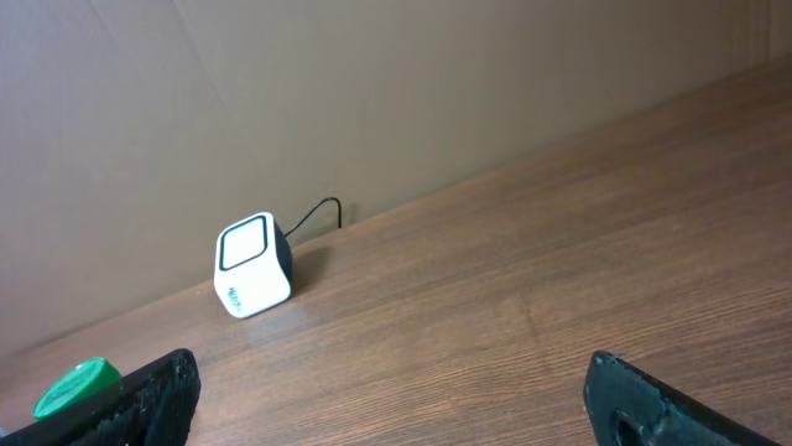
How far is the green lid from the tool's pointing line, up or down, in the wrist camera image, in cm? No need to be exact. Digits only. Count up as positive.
-21
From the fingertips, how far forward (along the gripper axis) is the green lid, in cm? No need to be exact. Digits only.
21
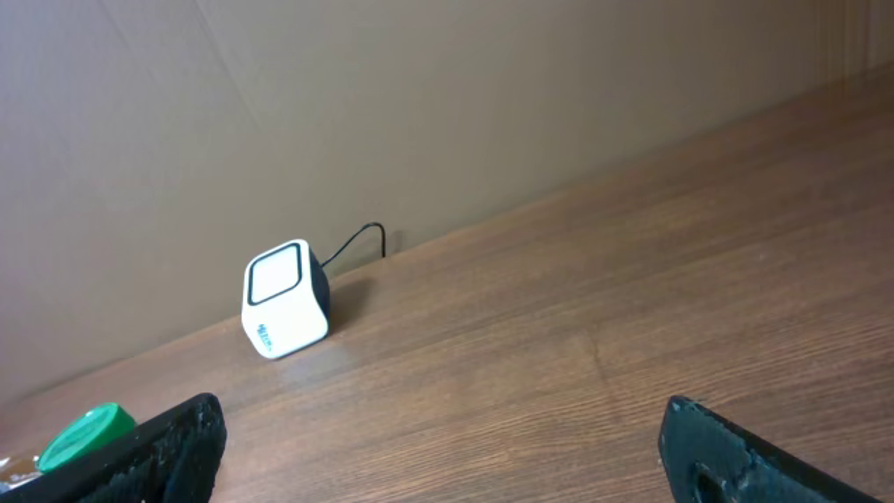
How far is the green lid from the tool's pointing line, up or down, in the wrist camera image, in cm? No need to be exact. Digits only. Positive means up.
-21
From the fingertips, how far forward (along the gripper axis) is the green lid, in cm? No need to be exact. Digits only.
21
